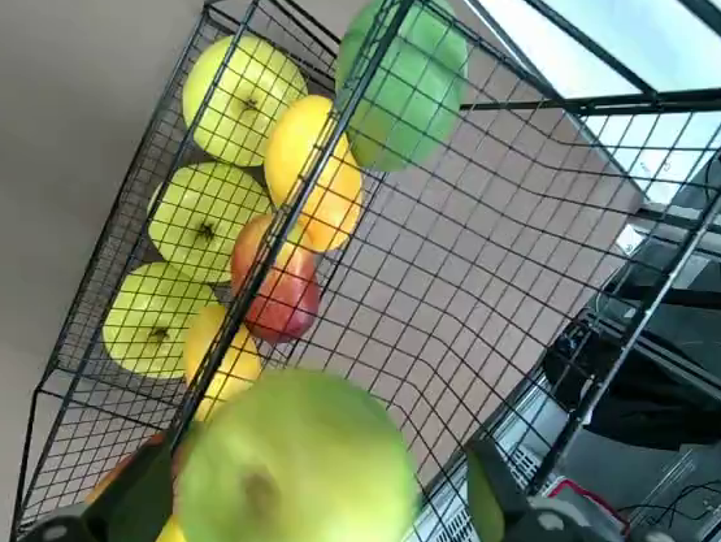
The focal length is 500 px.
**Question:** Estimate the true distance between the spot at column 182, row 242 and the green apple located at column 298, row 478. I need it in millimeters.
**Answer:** approx 329 millimeters

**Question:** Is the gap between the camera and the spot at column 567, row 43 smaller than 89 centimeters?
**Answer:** Yes

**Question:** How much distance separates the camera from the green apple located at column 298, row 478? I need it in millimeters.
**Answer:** The camera is 144 millimeters from the green apple located at column 298, row 478.

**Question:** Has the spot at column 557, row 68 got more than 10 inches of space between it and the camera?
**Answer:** Yes

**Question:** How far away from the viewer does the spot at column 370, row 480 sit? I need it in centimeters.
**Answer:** I'd estimate 15.2 centimeters.

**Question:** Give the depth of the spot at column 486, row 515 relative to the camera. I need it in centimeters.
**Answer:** 11.9 centimeters, roughly.

